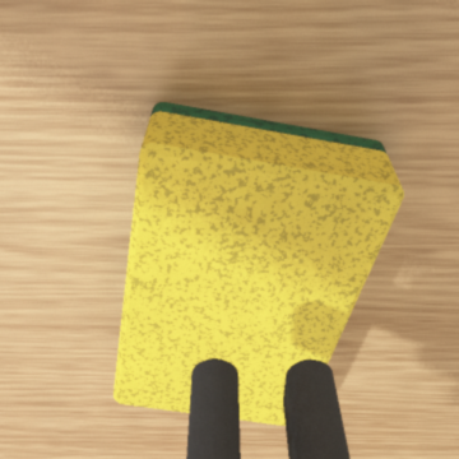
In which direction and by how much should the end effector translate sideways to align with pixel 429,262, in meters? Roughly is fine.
0.06 m to the right

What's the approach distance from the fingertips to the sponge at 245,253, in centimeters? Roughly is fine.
4 cm

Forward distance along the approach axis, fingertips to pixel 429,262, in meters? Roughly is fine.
0.06 m

